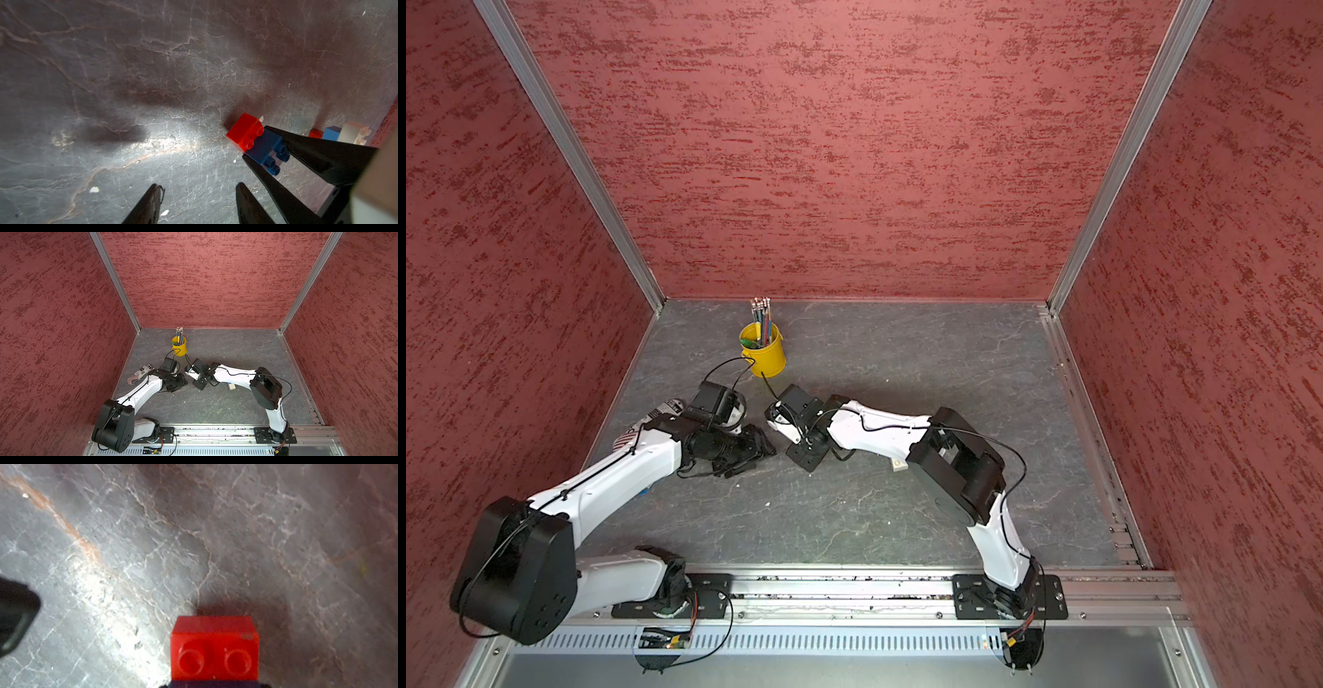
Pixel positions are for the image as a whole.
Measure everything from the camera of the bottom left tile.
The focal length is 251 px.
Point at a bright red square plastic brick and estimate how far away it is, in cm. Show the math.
Location: (215, 648)
Edges: (170, 648), (258, 648)
Apparent size = 258 − 170 = 88 px
True size ≈ 3.2 cm
Distance = focal length × true size / apparent size = 251 × 3.2 / 88 = 9.1 cm
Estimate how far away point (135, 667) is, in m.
0.122
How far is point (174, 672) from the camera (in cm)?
9.1
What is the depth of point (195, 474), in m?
0.115
